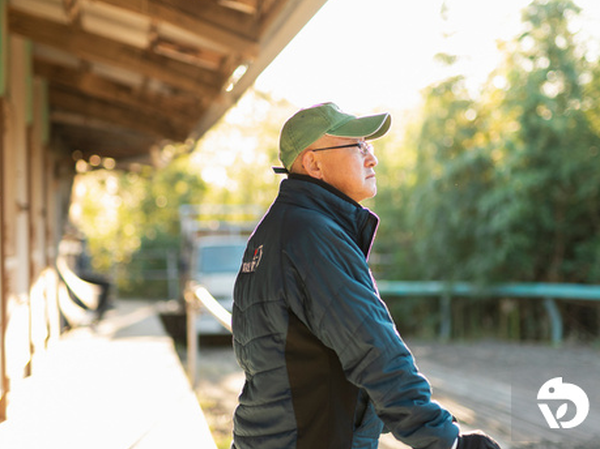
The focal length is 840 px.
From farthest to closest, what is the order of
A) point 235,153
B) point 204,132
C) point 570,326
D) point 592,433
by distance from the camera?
point 235,153 → point 570,326 → point 204,132 → point 592,433

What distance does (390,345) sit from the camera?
1.86m

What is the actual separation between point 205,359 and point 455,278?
16.1 ft

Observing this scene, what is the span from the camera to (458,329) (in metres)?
14.6

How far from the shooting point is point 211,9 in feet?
19.6

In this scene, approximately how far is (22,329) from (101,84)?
3397mm

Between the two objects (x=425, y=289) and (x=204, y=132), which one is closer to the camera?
(x=204, y=132)

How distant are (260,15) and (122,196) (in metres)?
35.6

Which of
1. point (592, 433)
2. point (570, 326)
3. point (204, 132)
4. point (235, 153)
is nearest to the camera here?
point (592, 433)

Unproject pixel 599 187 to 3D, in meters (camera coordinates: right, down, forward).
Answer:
(4.90, -0.61, 13.65)

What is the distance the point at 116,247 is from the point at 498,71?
23.1 metres

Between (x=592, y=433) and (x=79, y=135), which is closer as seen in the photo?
(x=592, y=433)

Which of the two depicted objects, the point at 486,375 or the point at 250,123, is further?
the point at 250,123

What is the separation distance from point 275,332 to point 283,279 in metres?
0.13

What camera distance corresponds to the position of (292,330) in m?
2.01

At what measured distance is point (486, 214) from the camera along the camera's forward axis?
572 inches

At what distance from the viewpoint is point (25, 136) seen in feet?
28.3

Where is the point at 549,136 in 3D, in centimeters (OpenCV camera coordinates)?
(411, -145, 1370)

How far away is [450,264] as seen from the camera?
14.8m

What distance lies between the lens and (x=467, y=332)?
14481 millimetres

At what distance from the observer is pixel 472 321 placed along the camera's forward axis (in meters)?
14.4

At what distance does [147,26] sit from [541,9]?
8658 mm

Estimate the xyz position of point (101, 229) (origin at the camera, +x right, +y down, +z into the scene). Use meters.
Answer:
(-10.33, 0.24, 43.53)
